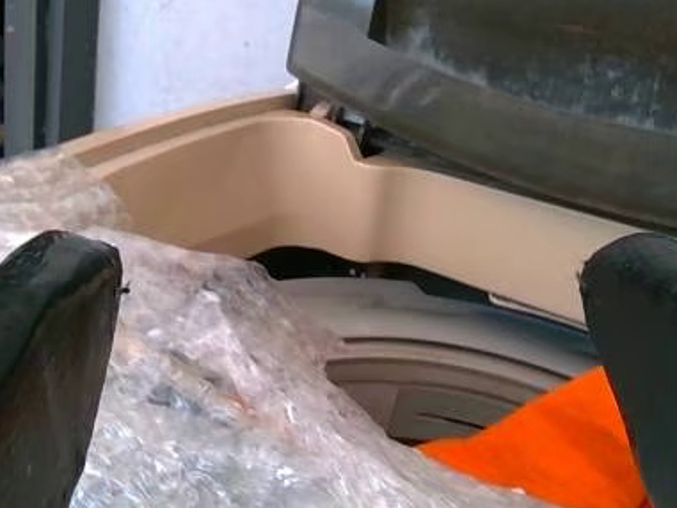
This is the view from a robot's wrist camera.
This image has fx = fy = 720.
Q1. Find the distance between the spot at (7, 322) and the camera.
A) 10.6 centimeters
B) 7.0 centimeters
A1. B

Q2. Find the distance between the spot at (288, 233) and the camera.
A) 48.1 centimeters
B) 68.8 centimeters
C) 98.3 centimeters
D) 140.5 centimeters
A2. A

Q3. Find the distance between the spot at (55, 16) and the camera.
A) 20.8 centimeters
B) 39.2 centimeters
C) 11.1 centimeters
D) 73.9 centimeters
A3. D

Q4. Find the distance between the spot at (343, 13) and the camera.
A) 44.7 centimeters
B) 84.0 centimeters
C) 23.8 centimeters
D) 12.7 centimeters
A4. A

